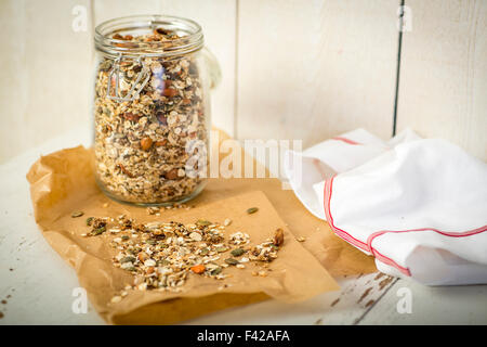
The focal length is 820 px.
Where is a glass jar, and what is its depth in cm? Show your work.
Position in the image: (153, 108)
Edge pixels: (150, 204), (153, 15)
Apparent size = √((153 - 150)² + (204 - 15)²) = 189 px
Physical size ≈ 17.0 cm
Depth = focal length · physical size / apparent size = 820 · 17.0 / 189 = 73.8 cm
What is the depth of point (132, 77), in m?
0.724
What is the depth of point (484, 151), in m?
0.810
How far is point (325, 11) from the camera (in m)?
0.848
